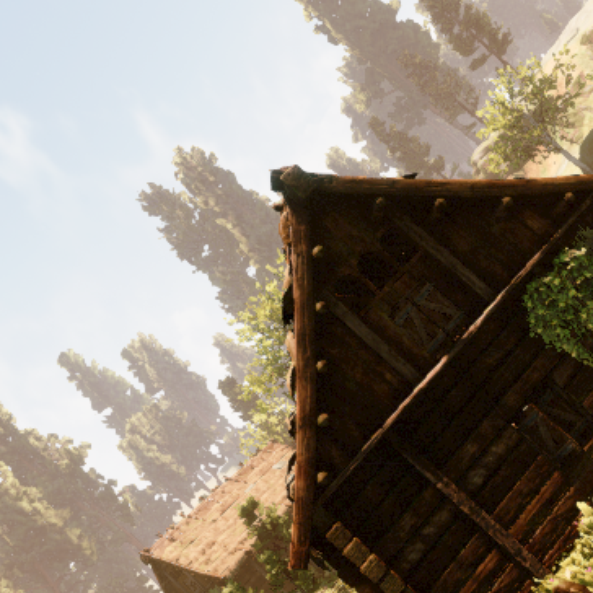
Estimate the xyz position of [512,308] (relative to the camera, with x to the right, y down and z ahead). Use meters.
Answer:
(3.85, 0.22, 8.85)

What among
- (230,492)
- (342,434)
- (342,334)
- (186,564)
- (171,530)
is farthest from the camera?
(230,492)

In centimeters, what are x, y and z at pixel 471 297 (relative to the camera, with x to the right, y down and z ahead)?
(326, 3, 933)

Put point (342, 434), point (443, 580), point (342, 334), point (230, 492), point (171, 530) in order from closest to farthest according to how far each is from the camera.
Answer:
1. point (443, 580)
2. point (342, 434)
3. point (342, 334)
4. point (171, 530)
5. point (230, 492)

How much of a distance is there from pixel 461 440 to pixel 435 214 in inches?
161

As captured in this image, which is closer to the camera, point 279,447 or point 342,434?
point 342,434

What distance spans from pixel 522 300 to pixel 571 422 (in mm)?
2313

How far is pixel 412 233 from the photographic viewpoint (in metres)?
9.66

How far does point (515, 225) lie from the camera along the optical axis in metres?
9.73

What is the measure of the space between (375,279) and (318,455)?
21.9 feet

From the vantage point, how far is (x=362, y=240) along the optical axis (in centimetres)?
983

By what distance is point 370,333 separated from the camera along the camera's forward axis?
9.10 meters

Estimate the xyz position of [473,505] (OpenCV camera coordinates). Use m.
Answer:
(2.87, 3.38, 7.71)

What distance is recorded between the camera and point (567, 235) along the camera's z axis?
30.3ft

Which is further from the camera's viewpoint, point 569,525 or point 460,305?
point 460,305

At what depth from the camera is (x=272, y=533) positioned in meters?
26.9

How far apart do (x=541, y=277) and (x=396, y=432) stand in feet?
12.5

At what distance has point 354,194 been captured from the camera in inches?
374

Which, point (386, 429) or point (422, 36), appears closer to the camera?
point (386, 429)

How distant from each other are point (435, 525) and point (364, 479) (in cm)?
138

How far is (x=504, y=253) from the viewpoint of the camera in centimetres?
956

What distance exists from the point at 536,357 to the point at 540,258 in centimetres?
178

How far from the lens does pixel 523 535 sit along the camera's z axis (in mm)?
7581
